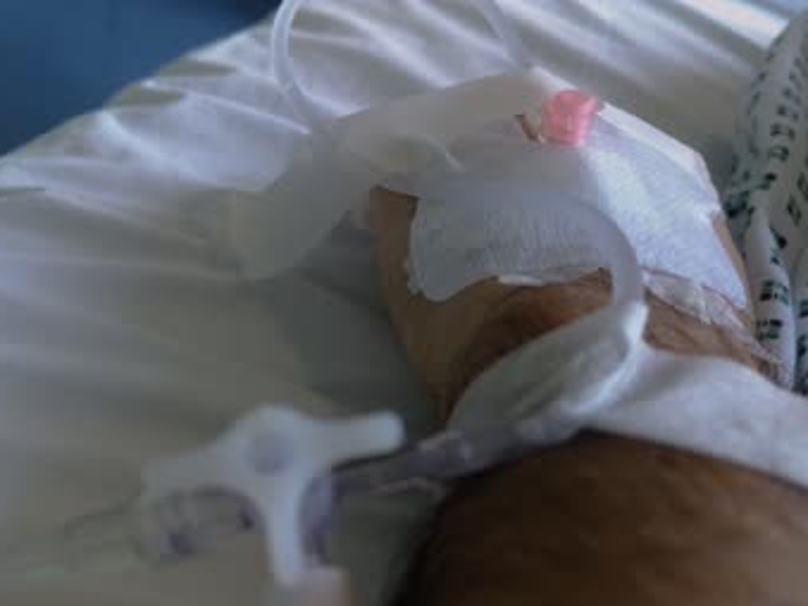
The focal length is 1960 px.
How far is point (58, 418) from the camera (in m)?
0.423
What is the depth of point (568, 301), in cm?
38.5
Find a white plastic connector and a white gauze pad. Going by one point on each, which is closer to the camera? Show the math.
White plastic connector: pixel (268, 473), depth ≈ 30.8 cm
White gauze pad: pixel (537, 232), depth ≈ 40.9 cm
Depths: 30.8 < 40.9
Closer: white plastic connector
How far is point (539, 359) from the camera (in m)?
0.354
